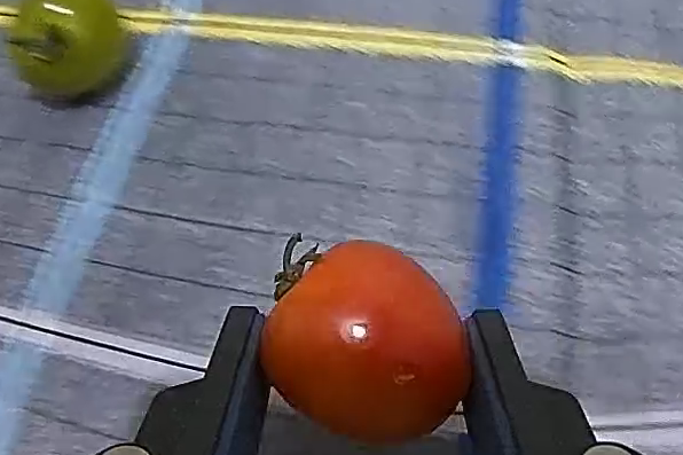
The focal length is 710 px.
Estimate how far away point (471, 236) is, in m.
0.166
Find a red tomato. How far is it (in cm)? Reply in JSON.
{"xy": [363, 345], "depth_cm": 9.9}
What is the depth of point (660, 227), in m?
0.165
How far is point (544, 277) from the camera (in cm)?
15.8
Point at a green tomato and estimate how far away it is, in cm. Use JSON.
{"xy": [64, 36], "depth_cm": 18.1}
